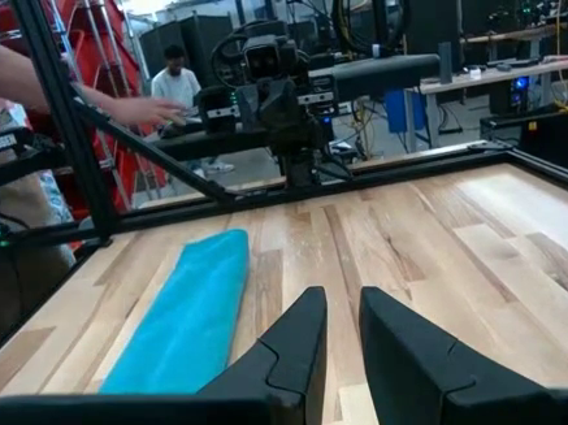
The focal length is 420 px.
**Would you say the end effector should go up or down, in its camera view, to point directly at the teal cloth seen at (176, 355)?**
down

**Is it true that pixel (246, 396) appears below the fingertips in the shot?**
yes

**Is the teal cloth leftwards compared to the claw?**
yes

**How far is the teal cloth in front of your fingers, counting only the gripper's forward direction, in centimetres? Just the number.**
22.0

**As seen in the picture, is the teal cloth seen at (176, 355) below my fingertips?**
yes

